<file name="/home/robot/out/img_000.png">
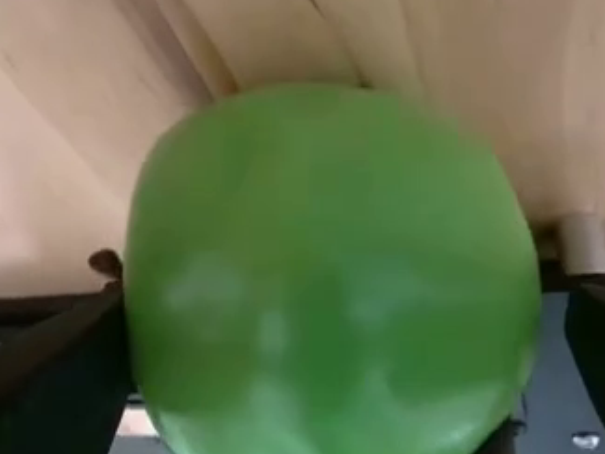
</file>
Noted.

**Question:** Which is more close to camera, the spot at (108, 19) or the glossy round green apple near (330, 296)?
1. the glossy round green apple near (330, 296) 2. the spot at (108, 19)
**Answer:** 1

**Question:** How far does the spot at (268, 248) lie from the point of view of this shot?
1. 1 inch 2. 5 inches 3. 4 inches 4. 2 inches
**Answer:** 3

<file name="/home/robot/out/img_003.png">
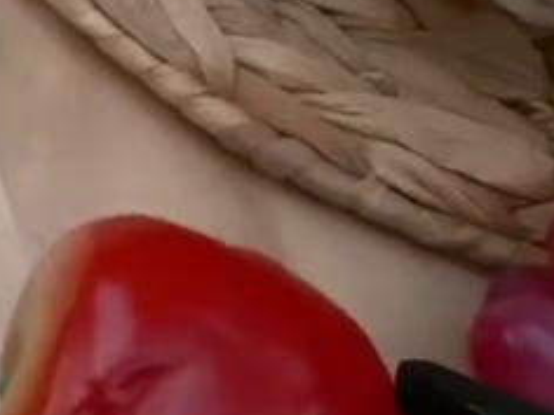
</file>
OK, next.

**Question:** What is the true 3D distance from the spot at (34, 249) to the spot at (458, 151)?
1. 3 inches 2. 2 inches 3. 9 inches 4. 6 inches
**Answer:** 1

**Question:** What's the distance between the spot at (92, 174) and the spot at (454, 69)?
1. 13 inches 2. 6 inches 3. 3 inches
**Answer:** 3

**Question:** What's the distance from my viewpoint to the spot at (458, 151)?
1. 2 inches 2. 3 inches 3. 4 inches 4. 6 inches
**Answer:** 4

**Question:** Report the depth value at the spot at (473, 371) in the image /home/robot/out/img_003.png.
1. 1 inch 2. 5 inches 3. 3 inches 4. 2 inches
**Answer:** 2

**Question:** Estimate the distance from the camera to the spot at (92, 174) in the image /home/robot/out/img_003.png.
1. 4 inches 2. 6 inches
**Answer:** 2

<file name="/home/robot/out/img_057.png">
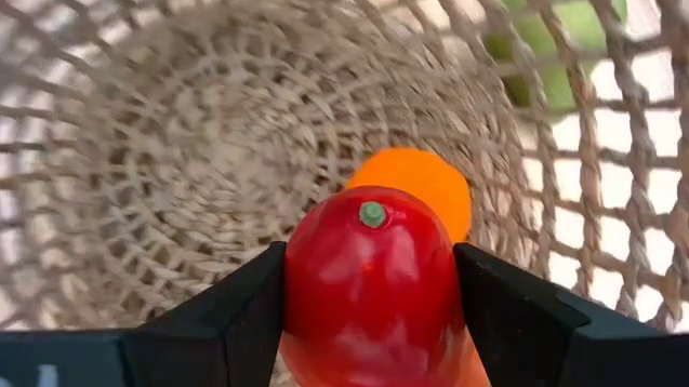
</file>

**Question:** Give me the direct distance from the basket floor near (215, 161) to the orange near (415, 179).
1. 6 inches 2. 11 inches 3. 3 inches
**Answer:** 1

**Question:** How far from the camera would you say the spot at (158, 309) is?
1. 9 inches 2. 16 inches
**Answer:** 1

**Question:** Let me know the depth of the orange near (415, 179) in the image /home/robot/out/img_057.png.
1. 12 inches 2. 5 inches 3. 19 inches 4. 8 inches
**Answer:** 4

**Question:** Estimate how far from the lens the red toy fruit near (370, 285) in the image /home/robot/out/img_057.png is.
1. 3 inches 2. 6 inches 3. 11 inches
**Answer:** 1

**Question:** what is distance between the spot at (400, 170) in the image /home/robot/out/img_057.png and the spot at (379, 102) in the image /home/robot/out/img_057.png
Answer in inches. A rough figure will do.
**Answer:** 3 inches

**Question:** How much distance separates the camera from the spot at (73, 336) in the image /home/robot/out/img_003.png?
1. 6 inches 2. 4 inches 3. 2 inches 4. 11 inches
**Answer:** 2

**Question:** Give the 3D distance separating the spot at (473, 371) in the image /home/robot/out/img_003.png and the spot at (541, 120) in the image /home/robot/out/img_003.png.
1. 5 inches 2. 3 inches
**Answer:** 2

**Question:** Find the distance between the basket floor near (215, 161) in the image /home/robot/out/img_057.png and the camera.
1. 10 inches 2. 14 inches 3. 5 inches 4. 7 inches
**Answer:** 1

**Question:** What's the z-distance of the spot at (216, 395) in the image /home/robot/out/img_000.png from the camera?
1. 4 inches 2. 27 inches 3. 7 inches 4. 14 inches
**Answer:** 1

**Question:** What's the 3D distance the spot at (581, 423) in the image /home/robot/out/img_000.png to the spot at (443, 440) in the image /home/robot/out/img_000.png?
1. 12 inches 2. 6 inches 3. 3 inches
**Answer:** 2

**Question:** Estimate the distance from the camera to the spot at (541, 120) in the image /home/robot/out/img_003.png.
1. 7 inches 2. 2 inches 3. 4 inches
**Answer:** 1

